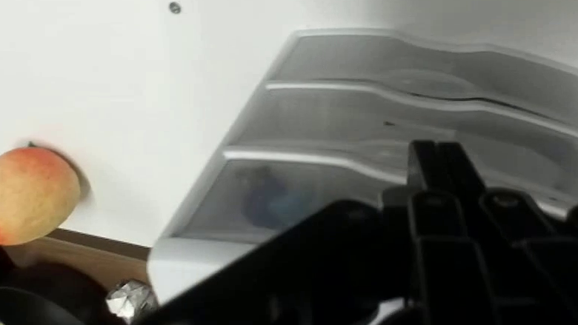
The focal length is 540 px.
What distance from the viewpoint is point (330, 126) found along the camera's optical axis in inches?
9.53

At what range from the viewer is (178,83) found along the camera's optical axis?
0.379 m

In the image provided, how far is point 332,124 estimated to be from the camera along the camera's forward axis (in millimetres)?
242

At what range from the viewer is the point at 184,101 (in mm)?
390

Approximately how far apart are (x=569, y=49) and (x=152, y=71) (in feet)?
0.864

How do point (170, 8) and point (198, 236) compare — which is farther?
point (170, 8)

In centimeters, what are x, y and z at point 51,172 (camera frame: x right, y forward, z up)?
(-19.0, 45.9, -0.8)

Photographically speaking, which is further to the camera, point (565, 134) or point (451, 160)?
point (565, 134)

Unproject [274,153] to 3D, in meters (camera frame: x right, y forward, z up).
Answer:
(-0.006, 0.227, 0.004)

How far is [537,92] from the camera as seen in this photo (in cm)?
26.2

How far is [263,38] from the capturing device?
0.332 metres

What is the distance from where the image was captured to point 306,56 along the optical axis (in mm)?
297

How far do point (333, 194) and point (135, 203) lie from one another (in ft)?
1.050

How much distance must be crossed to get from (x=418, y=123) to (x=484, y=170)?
39 millimetres

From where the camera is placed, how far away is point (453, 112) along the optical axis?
0.795 ft

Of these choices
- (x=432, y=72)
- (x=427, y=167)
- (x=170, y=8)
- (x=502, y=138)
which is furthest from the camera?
(x=170, y=8)

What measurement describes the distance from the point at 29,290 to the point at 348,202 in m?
0.729

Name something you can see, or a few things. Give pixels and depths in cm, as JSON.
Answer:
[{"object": "top drawer", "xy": [277, 200], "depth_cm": 21.7}]
